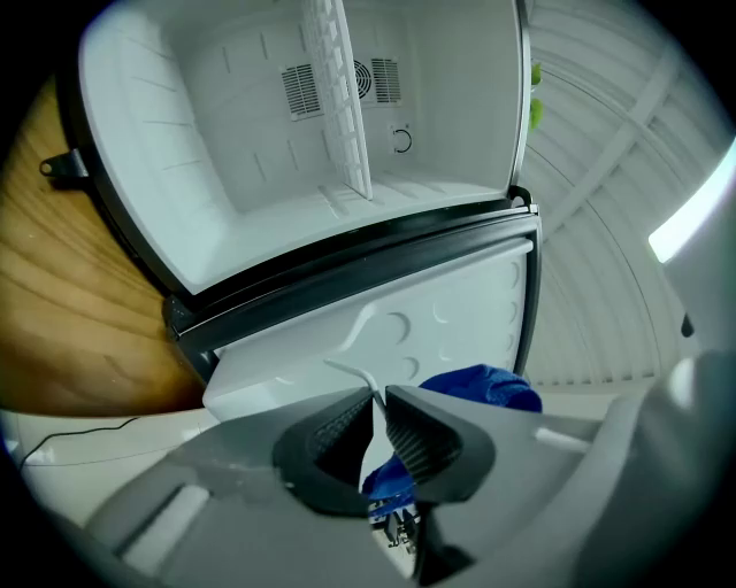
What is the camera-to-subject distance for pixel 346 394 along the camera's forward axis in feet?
0.301

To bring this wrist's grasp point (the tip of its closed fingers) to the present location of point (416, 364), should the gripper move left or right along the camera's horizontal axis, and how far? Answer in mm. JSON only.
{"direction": "right", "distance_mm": 44}

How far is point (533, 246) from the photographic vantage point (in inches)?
7.38

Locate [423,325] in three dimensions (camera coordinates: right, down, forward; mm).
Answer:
(54, 29, 187)

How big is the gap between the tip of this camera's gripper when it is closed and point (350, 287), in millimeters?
74

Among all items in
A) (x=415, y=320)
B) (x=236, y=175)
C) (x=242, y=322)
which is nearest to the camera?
(x=242, y=322)

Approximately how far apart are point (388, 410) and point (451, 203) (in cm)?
22.1

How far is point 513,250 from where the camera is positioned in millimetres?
173

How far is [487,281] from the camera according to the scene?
198 millimetres

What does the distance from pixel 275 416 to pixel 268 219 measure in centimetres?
19.8

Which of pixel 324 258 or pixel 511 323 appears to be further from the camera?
pixel 511 323

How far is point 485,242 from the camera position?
161mm

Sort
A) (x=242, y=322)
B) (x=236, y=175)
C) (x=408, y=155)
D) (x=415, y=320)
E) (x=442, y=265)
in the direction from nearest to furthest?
1. (x=242, y=322)
2. (x=442, y=265)
3. (x=415, y=320)
4. (x=236, y=175)
5. (x=408, y=155)

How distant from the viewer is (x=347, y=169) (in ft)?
0.635

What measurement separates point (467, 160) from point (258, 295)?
1.089ft

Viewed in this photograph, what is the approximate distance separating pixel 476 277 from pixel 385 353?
13.9cm

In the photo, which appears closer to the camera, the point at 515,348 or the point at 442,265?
the point at 442,265

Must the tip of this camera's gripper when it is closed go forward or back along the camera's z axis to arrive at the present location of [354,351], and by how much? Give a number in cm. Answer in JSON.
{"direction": "forward", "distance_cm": 6.3}

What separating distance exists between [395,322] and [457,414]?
11.7 centimetres

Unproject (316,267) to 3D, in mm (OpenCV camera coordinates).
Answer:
(-45, -25, 129)

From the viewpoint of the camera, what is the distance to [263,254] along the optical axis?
5.17 inches

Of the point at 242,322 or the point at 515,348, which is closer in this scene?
the point at 242,322

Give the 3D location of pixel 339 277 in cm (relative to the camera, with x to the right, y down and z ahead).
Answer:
(-2.7, -1.7, 13.3)

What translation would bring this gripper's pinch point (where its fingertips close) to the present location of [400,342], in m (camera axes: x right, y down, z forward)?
(0.020, -0.006, 0.075)

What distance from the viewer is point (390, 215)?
6.51 inches

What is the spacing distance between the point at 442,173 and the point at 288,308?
32.1cm

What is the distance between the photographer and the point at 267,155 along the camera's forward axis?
0.715ft
